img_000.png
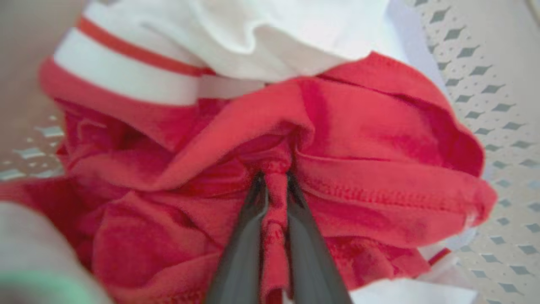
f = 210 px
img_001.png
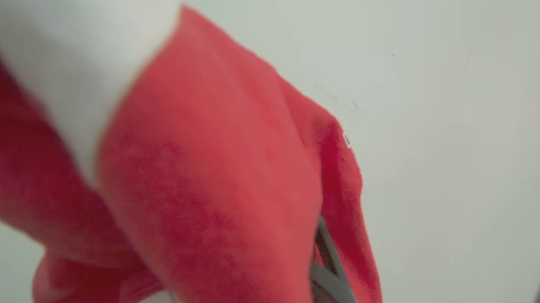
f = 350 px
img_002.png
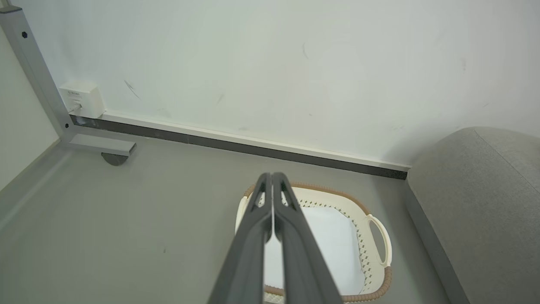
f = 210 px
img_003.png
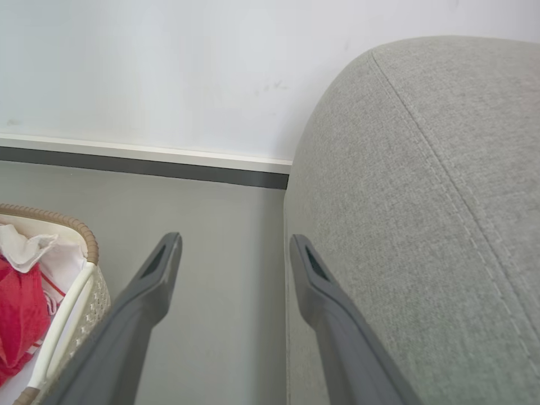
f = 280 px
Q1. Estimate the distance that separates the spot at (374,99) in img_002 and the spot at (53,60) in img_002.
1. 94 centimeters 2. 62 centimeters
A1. 1. 94 centimeters

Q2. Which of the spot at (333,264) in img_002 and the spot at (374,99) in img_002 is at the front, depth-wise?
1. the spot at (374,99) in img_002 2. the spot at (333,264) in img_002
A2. 2. the spot at (333,264) in img_002

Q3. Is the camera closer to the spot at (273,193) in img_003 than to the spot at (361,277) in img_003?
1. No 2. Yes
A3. 1. No

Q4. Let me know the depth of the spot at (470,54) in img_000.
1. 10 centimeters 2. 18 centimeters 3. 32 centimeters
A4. 1. 10 centimeters

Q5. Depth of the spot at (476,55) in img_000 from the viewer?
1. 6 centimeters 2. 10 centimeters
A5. 2. 10 centimeters

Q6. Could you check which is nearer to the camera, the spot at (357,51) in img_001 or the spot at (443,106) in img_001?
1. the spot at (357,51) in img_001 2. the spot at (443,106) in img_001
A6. 1. the spot at (357,51) in img_001

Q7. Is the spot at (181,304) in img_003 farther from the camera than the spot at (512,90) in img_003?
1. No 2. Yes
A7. 2. Yes

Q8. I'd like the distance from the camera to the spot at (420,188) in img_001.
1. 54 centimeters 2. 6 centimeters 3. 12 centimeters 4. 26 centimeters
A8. 1. 54 centimeters

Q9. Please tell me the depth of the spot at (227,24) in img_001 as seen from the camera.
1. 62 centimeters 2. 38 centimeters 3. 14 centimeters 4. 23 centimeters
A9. 2. 38 centimeters

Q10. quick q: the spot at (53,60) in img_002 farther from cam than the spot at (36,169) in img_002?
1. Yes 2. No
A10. 1. Yes

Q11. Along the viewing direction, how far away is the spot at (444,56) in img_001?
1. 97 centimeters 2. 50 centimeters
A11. 2. 50 centimeters

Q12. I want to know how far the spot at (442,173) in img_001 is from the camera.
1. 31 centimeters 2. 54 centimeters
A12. 2. 54 centimeters

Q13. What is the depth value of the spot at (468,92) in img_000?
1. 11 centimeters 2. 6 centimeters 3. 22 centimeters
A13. 1. 11 centimeters

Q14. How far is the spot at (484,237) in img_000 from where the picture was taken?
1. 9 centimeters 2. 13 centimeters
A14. 2. 13 centimeters

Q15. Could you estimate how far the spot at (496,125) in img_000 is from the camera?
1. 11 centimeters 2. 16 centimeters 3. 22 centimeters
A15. 1. 11 centimeters

